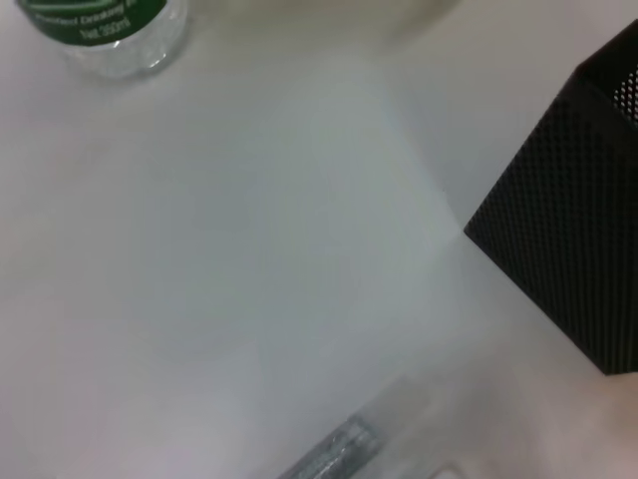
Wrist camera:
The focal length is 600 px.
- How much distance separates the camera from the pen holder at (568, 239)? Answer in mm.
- Roughly 168 millimetres.
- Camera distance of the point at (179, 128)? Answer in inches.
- Roughly 9.2 inches.
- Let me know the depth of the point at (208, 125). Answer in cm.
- Roughly 23.5 centimetres.
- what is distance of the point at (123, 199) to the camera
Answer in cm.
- Roughly 22.8 centimetres.
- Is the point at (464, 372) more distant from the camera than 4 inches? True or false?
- True.
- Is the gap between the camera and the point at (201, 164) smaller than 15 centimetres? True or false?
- False.
